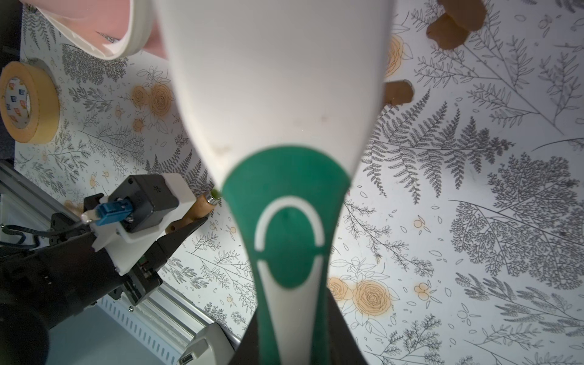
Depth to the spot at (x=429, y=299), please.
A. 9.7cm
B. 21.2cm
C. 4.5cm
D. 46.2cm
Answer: B. 21.2cm
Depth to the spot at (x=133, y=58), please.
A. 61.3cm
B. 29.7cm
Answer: B. 29.7cm
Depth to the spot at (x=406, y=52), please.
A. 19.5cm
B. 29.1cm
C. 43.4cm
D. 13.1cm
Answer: A. 19.5cm
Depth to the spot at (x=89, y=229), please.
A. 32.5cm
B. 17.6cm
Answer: B. 17.6cm
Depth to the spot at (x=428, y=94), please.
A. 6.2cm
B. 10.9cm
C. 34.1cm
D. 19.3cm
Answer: D. 19.3cm
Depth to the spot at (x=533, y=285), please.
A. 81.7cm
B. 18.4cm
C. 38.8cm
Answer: B. 18.4cm
